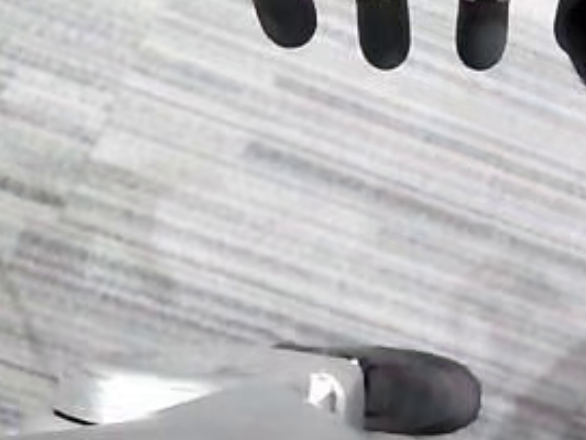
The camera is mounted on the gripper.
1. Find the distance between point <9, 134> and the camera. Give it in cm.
63.6 cm
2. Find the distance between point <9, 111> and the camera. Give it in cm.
64.2 cm
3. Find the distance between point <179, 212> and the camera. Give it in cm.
62.4 cm
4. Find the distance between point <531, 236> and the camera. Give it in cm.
61.5 cm
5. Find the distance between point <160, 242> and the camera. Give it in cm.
61.9 cm
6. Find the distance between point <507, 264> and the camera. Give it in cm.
60.9 cm
